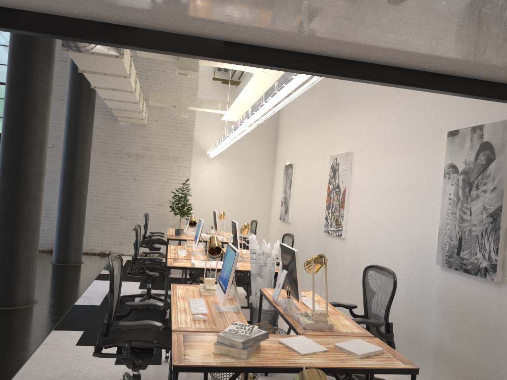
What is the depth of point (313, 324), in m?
3.185
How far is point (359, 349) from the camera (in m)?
2.681
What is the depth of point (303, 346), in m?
2.660
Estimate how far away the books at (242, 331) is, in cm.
254.9
